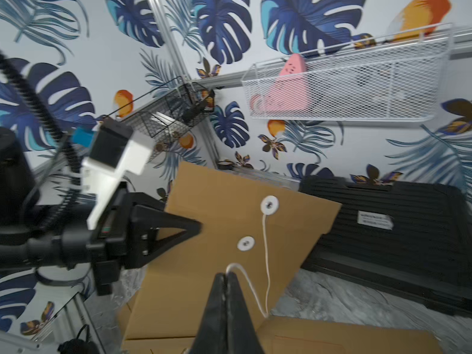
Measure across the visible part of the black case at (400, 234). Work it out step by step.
True span ≈ 27.6 cm
Endpoints: (397, 295), (404, 182)
Span in pixels = √((404 − 397)² + (295 − 182)²) = 113 px
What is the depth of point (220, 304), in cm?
7.3
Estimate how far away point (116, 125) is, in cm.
18.0
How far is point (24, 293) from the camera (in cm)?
58.3
